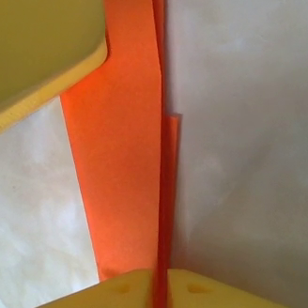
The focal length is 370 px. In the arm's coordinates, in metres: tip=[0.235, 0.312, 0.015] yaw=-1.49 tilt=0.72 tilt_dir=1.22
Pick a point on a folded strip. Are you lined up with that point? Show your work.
Folded strip: at (125, 172)
Going straight down, the gripper lands at: (169, 280)
Offset right in the picture ≈ -0.015 m
Offset up in the picture ≈ 0.026 m
Picture right, in the arm's axes = (cos(yaw), sin(yaw)) = (cos(-1.49), sin(-1.49)) = (0.081, -0.997)
Picture up, in the arm's axes = (-sin(yaw), cos(yaw)) = (0.997, 0.081)
Move = offset right × picture right + offset up × picture up = -0.015 × (0.081, -0.997) + 0.026 × (0.997, 0.081) = (0.025, 0.017) m
Target = tip + move = (0.235, 0.312) + (0.025, 0.017) = (0.260, 0.329) m
Distance to move = √(0.025² + 0.017²) = 0.030 m
Lined up (within 0.02 m)? 0.030 ≥ 0.02, so no
